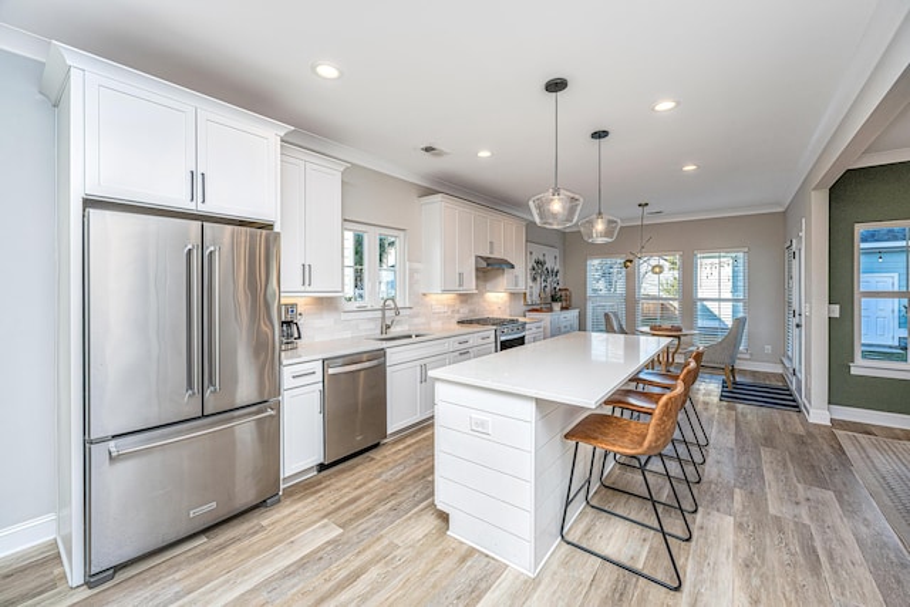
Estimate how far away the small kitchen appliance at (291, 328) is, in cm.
322.9
